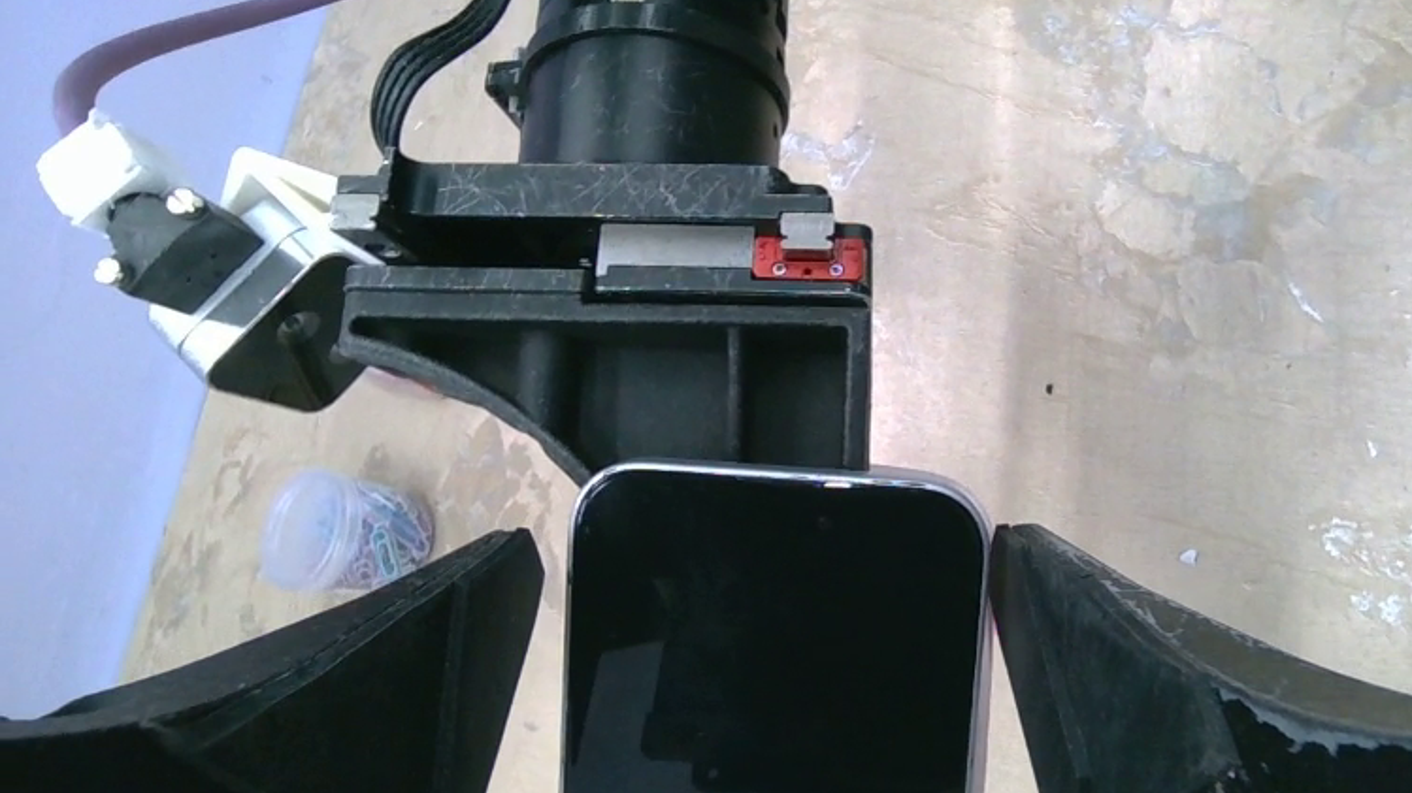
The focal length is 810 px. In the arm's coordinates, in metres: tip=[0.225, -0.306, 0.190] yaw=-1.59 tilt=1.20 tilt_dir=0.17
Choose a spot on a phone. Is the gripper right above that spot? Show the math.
Phone: at (773, 677)
Where the gripper would land: (767, 545)
Error right in the image ≈ 0.004 m
Error up in the image ≈ -0.023 m
Image right, in the arm's axes = (cos(yaw), sin(yaw)) = (cos(-1.59), sin(-1.59)) = (-0.019, -1.000)
Image up, in the arm's axes = (-sin(yaw), cos(yaw)) = (1.000, -0.019)
Move = error right · image right + error up · image up = 0.004 · (-0.019, -1.000) + (-0.023) · (1.000, -0.019) = (-0.023, -0.004) m
Goal = tip + move = (0.225, -0.306) + (-0.023, -0.004) = (0.202, -0.310) m
Distance to move = √((-0.023)² + (-0.004)²) = 0.023 m
Lined up (within 0.02 m)? 0.023 ≥ 0.02, so no
